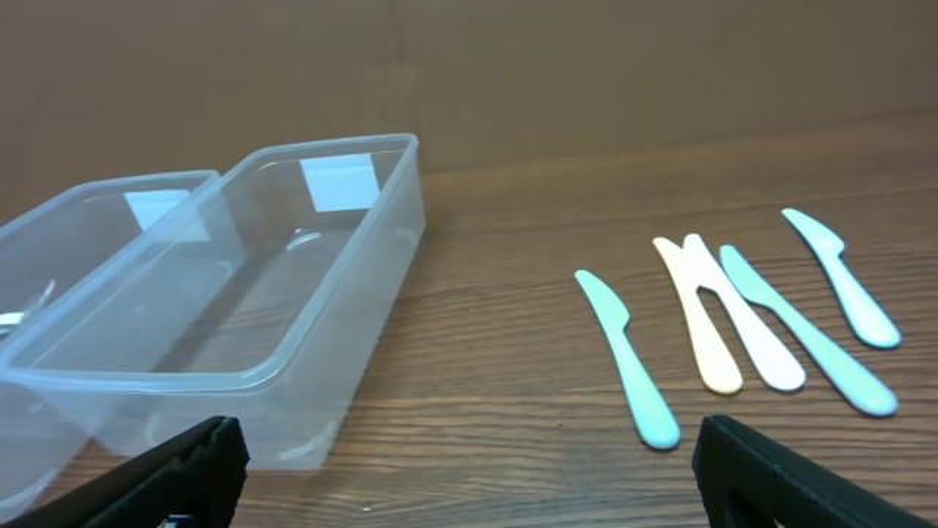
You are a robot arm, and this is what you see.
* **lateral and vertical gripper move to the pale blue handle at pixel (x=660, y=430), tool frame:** right by 110 mm and down by 127 mm
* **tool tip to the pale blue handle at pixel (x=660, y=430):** 215 mm
